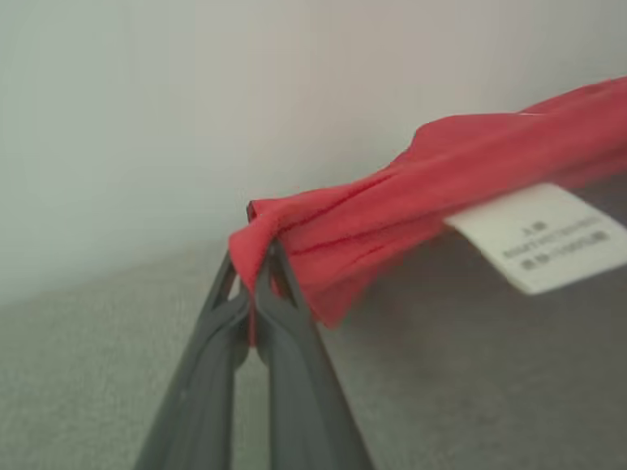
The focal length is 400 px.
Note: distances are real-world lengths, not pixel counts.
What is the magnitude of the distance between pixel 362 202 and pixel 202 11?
282 millimetres

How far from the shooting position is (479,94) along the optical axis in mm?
458

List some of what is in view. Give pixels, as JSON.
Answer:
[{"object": "jersey", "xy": [458, 164]}]

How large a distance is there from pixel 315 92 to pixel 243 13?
10.0 centimetres

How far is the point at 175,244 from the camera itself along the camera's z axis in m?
0.422

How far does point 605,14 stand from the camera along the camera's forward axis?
0.457 meters

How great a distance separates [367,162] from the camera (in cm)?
45.3

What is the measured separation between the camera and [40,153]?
0.329 meters

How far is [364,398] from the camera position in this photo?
0.534 ft

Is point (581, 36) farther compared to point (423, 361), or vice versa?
point (581, 36)

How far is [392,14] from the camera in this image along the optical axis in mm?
384

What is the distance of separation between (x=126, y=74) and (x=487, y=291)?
32.7 cm

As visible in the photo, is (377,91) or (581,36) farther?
(581,36)

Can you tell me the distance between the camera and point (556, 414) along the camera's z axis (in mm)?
151

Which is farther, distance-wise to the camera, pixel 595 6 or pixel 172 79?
pixel 595 6

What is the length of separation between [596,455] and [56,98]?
41.4cm

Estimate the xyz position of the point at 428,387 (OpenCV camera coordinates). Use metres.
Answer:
(0.045, 0.061, 0.165)

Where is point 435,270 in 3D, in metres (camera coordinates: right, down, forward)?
(0.065, 0.019, 0.225)
